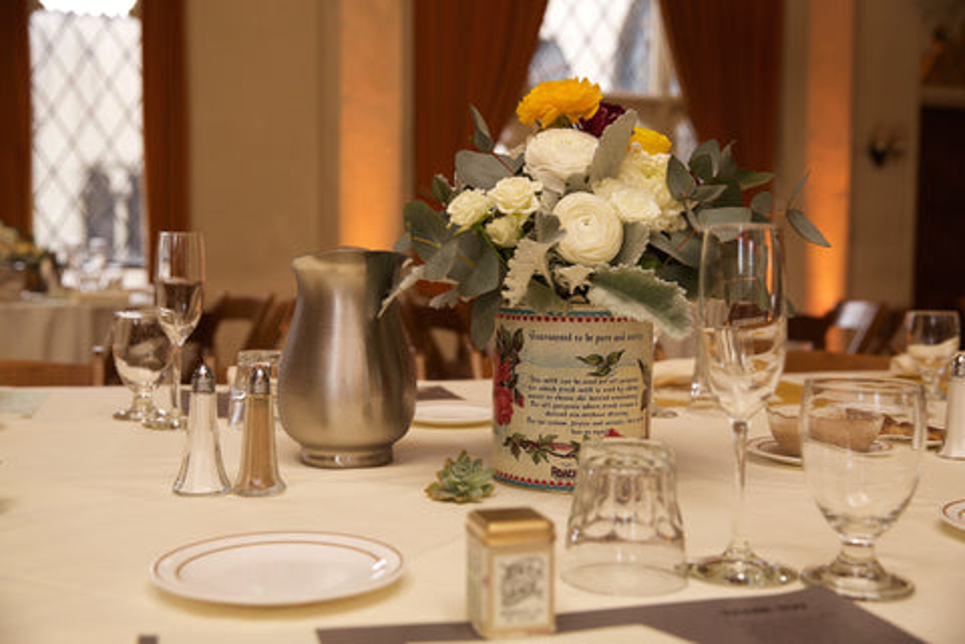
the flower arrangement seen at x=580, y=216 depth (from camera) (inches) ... 48.6
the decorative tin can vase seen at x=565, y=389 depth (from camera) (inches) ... 50.0
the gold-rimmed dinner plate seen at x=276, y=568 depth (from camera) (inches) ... 41.3
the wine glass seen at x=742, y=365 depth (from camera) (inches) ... 41.6
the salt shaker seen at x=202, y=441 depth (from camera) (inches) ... 49.1
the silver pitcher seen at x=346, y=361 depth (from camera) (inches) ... 51.3
